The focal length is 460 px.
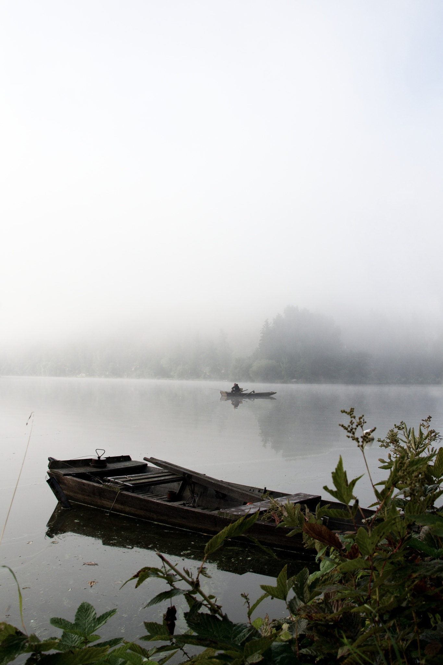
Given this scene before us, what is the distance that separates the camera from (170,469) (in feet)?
34.4

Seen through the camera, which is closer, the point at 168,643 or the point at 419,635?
the point at 419,635

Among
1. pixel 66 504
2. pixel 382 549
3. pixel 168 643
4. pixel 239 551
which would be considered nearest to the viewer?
pixel 382 549

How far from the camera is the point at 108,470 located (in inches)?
480

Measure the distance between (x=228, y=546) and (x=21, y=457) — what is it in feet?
38.9

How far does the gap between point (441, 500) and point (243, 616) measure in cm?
445

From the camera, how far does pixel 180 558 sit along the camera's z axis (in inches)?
317

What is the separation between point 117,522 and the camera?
32.6 feet

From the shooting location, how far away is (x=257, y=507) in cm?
777

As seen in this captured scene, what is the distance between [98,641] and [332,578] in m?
4.76

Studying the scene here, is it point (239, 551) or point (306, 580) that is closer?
point (306, 580)

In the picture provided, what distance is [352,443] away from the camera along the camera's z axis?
2214 centimetres

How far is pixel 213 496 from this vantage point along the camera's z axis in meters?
10.4

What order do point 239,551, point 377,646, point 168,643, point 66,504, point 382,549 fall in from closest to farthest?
1. point 377,646
2. point 382,549
3. point 168,643
4. point 239,551
5. point 66,504

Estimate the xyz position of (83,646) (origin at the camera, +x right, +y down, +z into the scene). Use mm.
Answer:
(-428, 977, 1440)

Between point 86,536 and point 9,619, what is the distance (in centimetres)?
348

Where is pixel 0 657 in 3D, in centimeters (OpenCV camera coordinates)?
(-52, 77, 110)

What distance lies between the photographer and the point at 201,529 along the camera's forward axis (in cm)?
871

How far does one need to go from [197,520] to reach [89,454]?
11.5 metres

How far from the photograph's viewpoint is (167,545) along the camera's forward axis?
339 inches

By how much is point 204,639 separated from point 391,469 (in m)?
0.77

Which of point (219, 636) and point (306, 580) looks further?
point (306, 580)

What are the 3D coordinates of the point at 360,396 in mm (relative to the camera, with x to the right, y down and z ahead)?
(20836, 9686, 69625)
